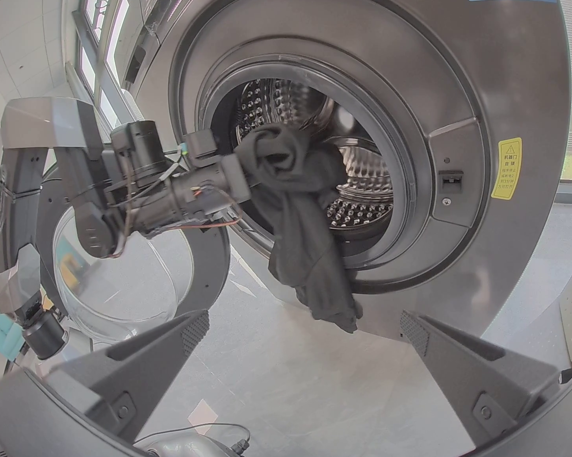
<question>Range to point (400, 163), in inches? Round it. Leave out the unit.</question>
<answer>6</answer>
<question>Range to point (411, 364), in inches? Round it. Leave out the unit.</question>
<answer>16</answer>
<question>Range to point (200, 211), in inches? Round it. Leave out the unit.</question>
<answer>8</answer>
